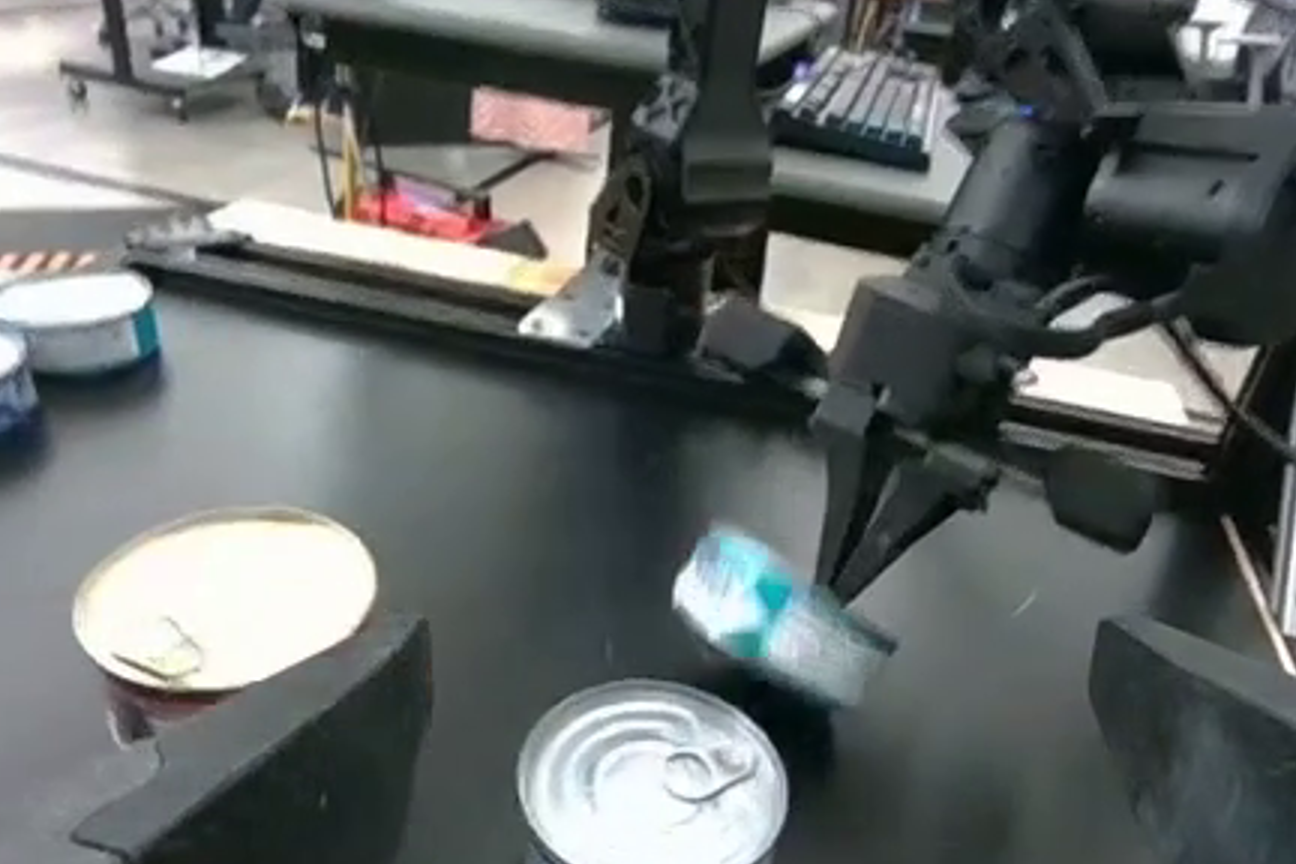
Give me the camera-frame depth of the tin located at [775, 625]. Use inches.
14.3 inches
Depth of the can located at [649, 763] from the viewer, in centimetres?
31.7 centimetres
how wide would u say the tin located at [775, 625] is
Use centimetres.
3.8 centimetres
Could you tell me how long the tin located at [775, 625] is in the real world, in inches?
3.2 inches
